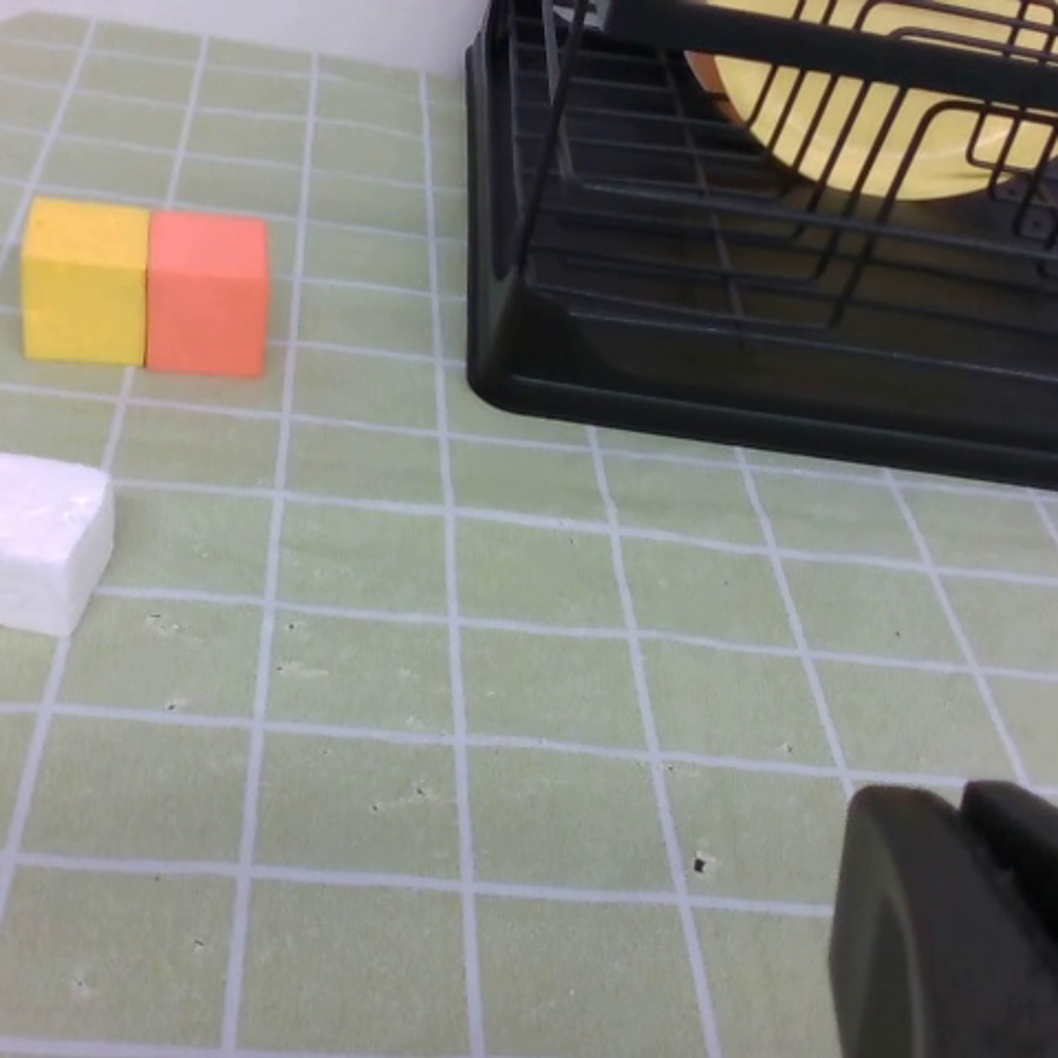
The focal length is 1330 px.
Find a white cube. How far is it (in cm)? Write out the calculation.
Position in the image: (23, 534)
Edges: (6, 625), (36, 458)
Size in the image = sqrt((36 - 6)**2 + (625 - 458)**2) = 170 px
True size ~ 4.3 cm
Distance from the camera = focal length * true size / size in the image = 1330 * 4.3 / 170 = 33.6 cm
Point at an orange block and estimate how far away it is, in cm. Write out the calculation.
Position in the image: (208, 258)
Edges: (207, 372), (211, 214)
Size in the image = sqrt((211 - 207)**2 + (372 - 214)**2) = 158 px
True size ~ 5.0 cm
Distance from the camera = focal length * true size / size in the image = 1330 * 5.0 / 158 = 42.1 cm
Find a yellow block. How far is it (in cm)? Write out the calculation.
Position in the image: (87, 247)
Edges: (82, 359), (86, 202)
Size in the image = sqrt((86 - 82)**2 + (359 - 202)**2) = 157 px
True size ~ 4.9 cm
Distance from the camera = focal length * true size / size in the image = 1330 * 4.9 / 157 = 41.5 cm
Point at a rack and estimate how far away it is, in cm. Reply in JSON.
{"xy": [668, 285], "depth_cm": 46.8}
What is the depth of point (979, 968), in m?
0.082
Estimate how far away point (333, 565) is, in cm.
36.5
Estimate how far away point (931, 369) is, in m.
0.434
